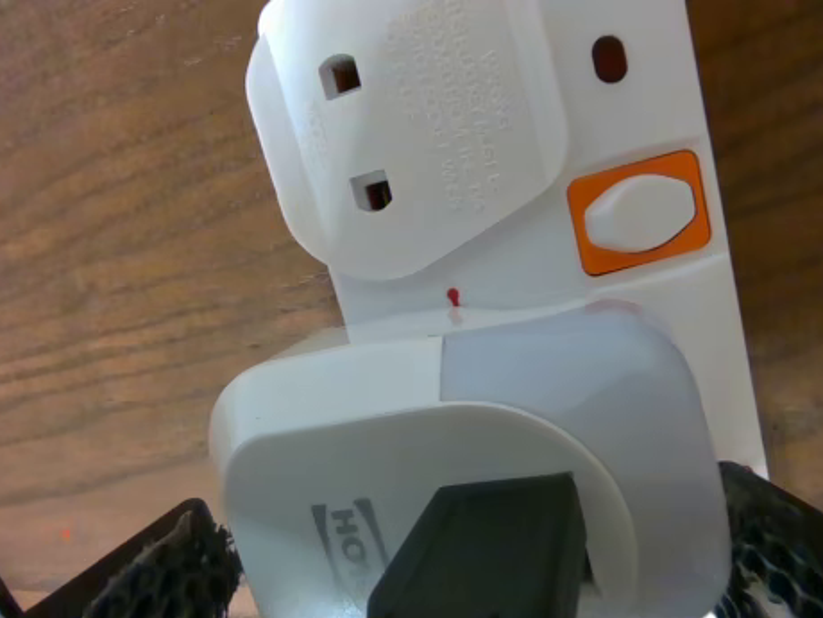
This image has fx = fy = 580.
pre-approach end effector alignment for the white adapter at 487,149: 0.008 meters right / 0.058 meters up.
tool tip to the white adapter at 487,149 along axis: 0.019 meters.
